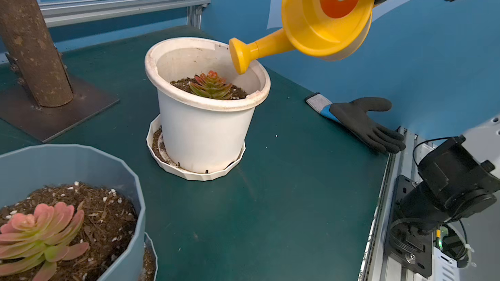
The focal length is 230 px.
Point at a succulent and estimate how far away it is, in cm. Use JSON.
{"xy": [37, 236], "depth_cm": 16.9}
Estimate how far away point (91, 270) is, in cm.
17.7
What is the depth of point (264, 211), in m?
0.351
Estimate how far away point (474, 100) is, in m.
0.531
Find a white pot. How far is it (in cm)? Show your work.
Pixel: (205, 125)
Opposite edges: (160, 113), (270, 85)
Apparent size = √((270 - 160)² + (113 - 85)²) = 114 px
Actual size ≈ 14.9 cm
Distance from the camera = focal length · actual size / apparent size = 230 · 14.9 / 114 = 30.1 cm
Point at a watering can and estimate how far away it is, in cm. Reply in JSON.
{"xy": [326, 24], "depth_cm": 24.0}
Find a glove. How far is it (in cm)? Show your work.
Pixel: (378, 137)
Opposite edges: (361, 97), (371, 148)
Apparent size = √((371 - 361)² + (148 - 97)²) = 52 px
Actual size ≈ 12.4 cm
Distance from the camera = focal length · actual size / apparent size = 230 · 12.4 / 52 = 54.8 cm
